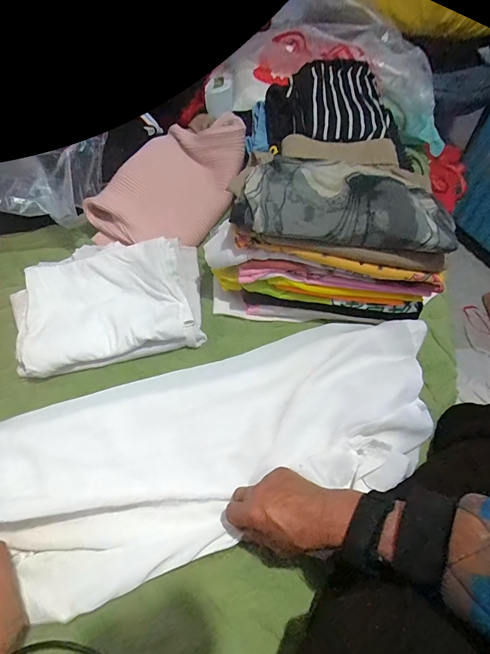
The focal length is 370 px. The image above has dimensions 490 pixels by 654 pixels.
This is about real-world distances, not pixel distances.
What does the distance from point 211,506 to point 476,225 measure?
1.23 metres

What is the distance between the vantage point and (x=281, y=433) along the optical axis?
44.6 cm

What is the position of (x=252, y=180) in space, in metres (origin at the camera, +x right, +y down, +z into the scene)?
(0.010, -0.180, 0.459)

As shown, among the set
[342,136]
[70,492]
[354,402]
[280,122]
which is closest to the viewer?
[70,492]

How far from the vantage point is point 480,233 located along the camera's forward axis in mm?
1191

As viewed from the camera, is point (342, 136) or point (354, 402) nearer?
point (354, 402)

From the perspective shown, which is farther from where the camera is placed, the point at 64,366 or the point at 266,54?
the point at 266,54

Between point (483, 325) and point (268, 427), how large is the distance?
0.93 m

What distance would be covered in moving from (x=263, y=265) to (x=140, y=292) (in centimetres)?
18.4

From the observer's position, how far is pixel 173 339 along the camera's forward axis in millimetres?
499

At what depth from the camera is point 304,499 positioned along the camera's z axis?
34.5cm

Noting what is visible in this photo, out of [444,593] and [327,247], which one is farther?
[327,247]

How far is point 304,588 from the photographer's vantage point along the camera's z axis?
1.284 feet

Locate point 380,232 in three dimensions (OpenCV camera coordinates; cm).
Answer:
(15.7, -10.9, 43.0)

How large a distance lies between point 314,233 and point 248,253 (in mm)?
89

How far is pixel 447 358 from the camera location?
1.855 ft

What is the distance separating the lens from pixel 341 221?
1.424 feet

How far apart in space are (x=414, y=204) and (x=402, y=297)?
12.6 cm

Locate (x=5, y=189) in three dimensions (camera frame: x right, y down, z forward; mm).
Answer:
(-340, -195, 528)

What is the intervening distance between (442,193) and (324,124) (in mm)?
684

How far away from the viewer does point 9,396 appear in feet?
1.61

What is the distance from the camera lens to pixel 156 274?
1.761 feet

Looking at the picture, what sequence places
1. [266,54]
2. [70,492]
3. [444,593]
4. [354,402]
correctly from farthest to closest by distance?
1. [266,54]
2. [354,402]
3. [70,492]
4. [444,593]
